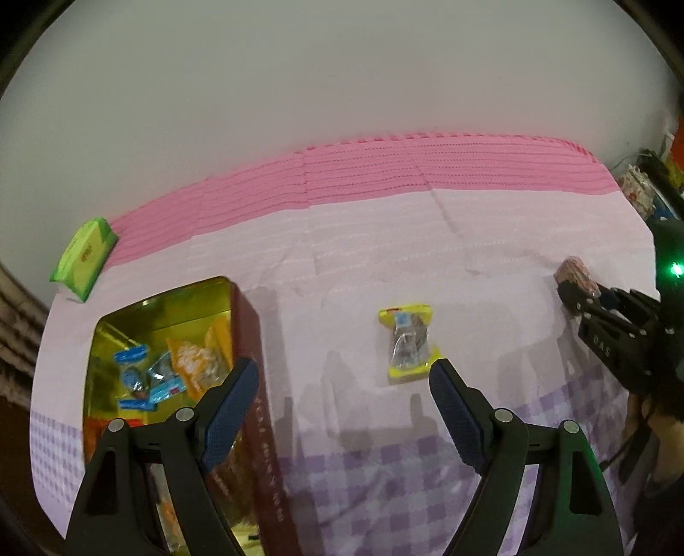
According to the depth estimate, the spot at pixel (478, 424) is 6.6 centimetres from the camera.
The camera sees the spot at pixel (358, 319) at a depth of 20.4 centimetres.
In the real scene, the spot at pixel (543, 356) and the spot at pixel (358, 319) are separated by 16.0 centimetres, point to point.
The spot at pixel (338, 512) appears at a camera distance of 12.6 centimetres.
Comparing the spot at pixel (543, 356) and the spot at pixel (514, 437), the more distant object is the spot at pixel (543, 356).
